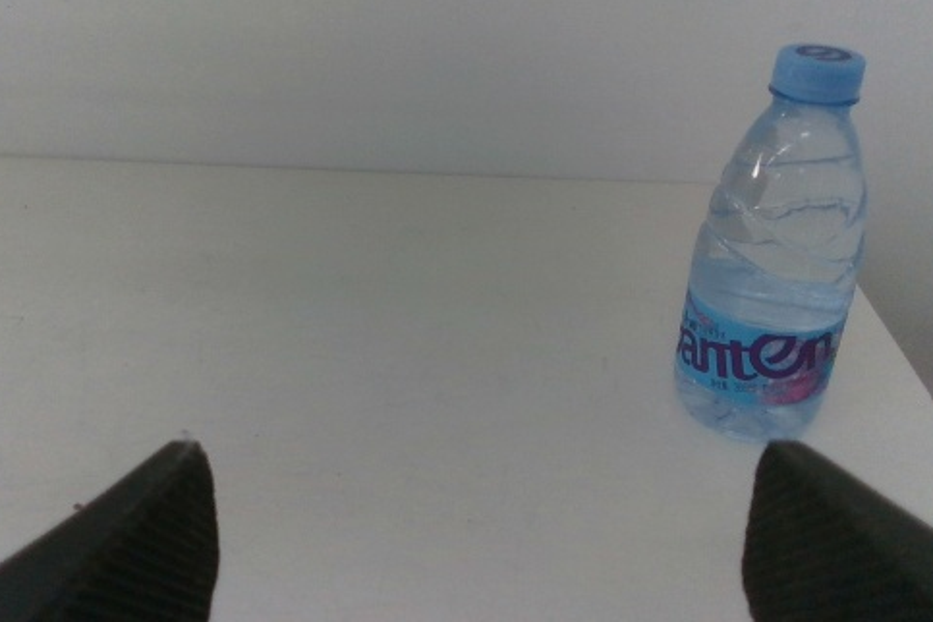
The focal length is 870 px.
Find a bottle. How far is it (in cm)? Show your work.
Pixel: (777, 248)
Opposite edges: (741, 437), (819, 45)
Size in the image = sqrt((819 - 741)^2 + (437 - 45)^2) = 400 px
True size ≈ 16.5 cm
Distance from the camera = focal length * true size / size in the image = 870 * 16.5 / 400 = 35.9 cm
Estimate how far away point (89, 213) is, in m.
0.568
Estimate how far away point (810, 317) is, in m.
0.354
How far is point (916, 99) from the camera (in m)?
0.602
